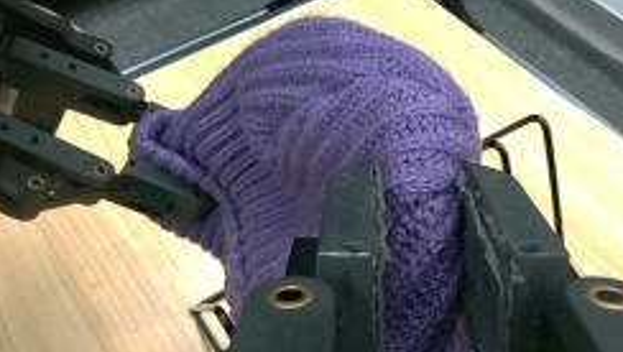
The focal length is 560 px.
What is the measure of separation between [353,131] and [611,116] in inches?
51.65

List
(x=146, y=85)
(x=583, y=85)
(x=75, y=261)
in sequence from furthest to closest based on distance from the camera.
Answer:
(x=583, y=85)
(x=146, y=85)
(x=75, y=261)

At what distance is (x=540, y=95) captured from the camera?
0.477 m

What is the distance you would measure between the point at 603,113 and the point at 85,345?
48.46 inches

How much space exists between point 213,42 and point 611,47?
1.028m

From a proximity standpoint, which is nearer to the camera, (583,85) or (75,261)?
(75,261)

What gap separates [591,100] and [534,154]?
0.975 metres

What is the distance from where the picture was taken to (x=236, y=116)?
0.626 feet

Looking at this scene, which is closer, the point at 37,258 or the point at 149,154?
the point at 149,154

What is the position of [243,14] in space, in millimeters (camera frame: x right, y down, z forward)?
(-175, -432, 1502)

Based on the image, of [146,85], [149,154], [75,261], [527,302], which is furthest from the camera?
[146,85]

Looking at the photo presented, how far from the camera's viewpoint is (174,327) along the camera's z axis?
1.202 feet

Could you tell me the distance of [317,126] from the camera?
14.3cm

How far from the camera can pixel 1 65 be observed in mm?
214

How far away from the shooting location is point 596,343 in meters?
0.058

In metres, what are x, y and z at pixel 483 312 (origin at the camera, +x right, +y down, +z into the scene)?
(0.026, 0.021, 0.082)

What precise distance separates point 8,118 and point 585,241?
36.4 cm

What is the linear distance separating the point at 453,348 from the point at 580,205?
0.366 metres

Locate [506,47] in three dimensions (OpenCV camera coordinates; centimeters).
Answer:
(50.6, -33.4, 138.6)

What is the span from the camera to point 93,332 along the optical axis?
1.206ft

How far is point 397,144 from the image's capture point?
0.370 ft

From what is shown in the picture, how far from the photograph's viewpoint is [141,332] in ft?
1.201

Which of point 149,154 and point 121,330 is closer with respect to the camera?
point 149,154
